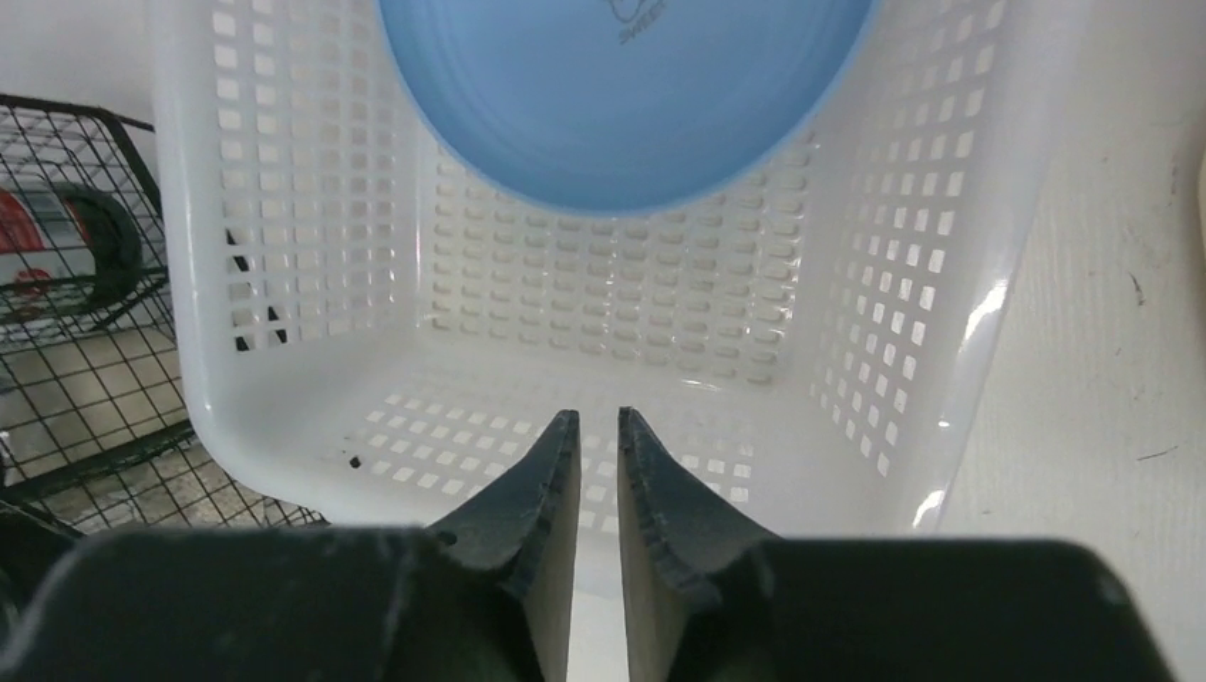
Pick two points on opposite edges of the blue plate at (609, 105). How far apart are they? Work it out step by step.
True span ≈ 16.0 cm
Opposite edges: (418, 107), (817, 107)
Apparent span = 817 - 418 = 399 px
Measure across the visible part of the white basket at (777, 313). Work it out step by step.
True span ≈ 27.5 cm
Opposite edges: (175, 298), (1004, 298)
Apparent span = 1004 - 175 = 829 px
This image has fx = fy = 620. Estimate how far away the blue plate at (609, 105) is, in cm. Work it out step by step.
Depth = focal length × true span / apparent span = 620 × 16.0 / 399 = 24.9 cm
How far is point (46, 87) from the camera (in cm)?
32.9
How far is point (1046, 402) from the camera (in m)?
0.25
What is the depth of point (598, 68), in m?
0.26
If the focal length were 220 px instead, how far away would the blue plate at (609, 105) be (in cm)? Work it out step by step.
Depth = focal length × true span / apparent span = 220 × 16.0 / 399 = 8.8 cm
